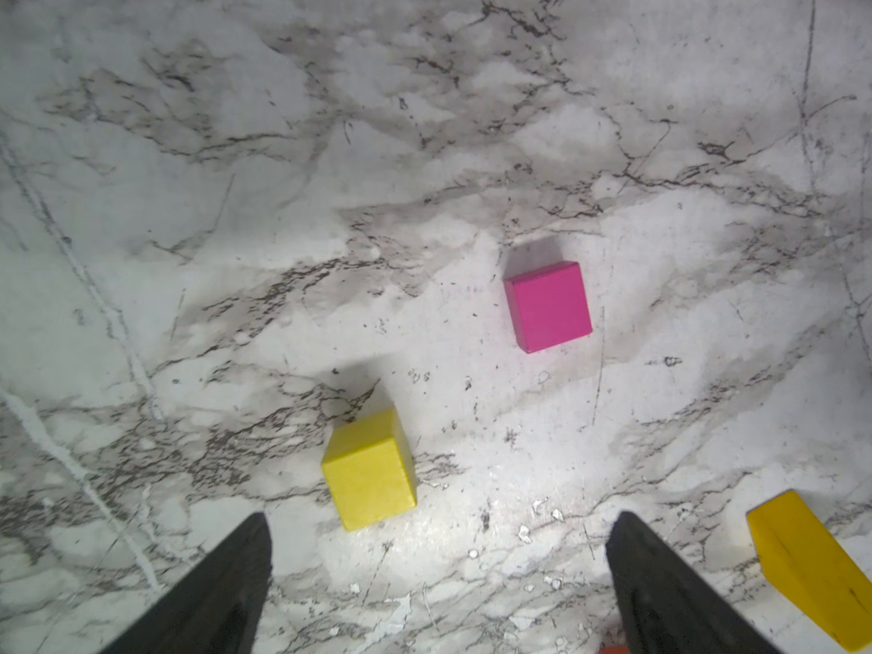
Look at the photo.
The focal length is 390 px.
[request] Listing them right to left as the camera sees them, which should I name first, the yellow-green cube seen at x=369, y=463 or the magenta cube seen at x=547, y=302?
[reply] The magenta cube
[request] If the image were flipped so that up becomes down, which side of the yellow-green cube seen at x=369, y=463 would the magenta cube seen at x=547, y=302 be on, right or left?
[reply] Right
